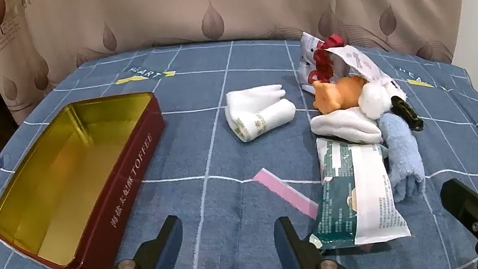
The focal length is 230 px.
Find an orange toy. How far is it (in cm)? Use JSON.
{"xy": [340, 95], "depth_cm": 26.7}
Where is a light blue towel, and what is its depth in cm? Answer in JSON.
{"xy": [407, 174], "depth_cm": 16.2}
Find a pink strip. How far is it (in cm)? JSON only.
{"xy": [263, 176], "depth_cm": 23.4}
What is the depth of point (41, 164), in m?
0.254
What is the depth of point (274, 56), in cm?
43.3
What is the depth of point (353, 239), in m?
0.158
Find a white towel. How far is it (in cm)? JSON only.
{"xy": [255, 110], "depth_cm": 26.8}
